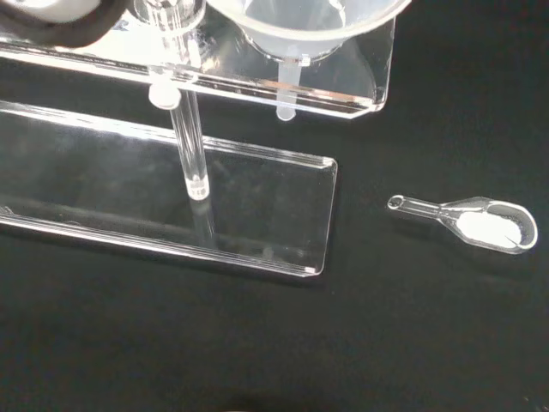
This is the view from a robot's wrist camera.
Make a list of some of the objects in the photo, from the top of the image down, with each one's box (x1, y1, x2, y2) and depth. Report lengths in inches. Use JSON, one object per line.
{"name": "white plastic funnel", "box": [208, 0, 411, 85], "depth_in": 6.9}
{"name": "clear glass tube", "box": [134, 0, 209, 201], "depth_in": 8.8}
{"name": "clear acrylic rack", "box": [0, 8, 395, 276], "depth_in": 15.4}
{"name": "clear glass scoop", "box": [388, 195, 538, 254], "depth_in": 15.3}
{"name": "white powder", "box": [456, 212, 522, 249], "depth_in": 15.3}

